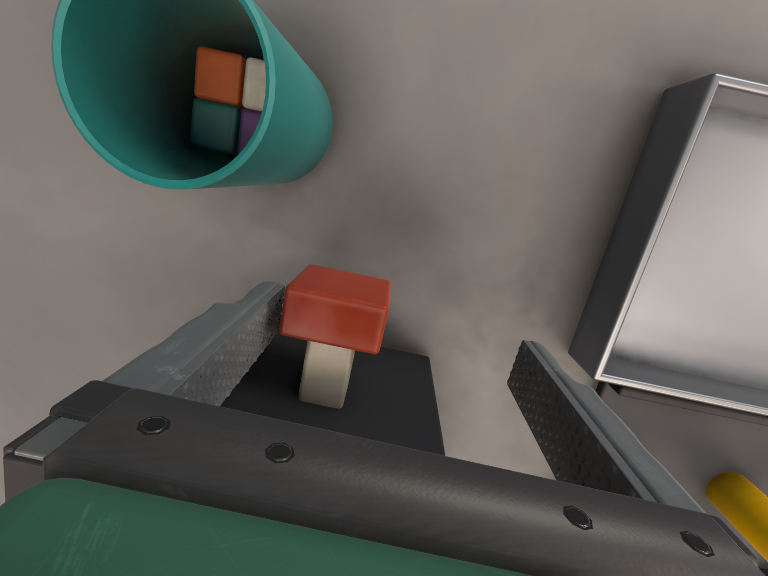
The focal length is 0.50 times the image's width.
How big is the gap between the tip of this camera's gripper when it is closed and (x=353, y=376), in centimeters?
3.6

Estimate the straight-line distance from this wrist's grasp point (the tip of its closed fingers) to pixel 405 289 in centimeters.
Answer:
5.4

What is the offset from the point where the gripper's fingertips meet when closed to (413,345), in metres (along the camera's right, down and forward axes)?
(0.011, 0.013, 0.059)

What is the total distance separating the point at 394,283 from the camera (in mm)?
233

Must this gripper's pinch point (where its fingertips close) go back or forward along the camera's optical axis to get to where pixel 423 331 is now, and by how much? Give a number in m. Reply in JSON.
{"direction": "forward", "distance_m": 0.057}

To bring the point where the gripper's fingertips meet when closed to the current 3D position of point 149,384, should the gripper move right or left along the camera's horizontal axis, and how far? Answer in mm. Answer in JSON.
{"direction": "left", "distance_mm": 60}

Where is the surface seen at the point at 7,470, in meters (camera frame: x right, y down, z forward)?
(-0.062, 0.030, 0.066)

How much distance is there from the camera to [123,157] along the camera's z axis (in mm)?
127

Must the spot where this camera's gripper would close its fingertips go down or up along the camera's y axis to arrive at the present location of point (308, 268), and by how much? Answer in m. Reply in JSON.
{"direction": "up", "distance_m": 0.031}

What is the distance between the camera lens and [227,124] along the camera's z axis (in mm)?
171

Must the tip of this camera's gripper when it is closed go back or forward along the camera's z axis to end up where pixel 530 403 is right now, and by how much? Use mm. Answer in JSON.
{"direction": "back", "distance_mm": 25}

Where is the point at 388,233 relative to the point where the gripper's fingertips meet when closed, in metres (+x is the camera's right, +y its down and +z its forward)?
(-0.004, -0.053, 0.041)

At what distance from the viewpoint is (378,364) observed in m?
0.220

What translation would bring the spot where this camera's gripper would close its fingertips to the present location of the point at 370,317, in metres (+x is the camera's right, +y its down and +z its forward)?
(-0.012, -0.011, -0.035)

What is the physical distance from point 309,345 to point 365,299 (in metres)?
0.034

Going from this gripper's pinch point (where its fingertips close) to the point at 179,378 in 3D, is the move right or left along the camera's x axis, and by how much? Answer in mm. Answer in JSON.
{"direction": "left", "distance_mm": 56}

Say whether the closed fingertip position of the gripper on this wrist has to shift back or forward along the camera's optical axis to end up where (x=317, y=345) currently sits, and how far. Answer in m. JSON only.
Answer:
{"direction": "back", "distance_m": 0.020}

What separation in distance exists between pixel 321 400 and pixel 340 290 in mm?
52

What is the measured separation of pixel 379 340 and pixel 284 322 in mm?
37

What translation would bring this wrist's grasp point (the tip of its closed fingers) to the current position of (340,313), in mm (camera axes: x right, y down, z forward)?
(-23, -13, -35)
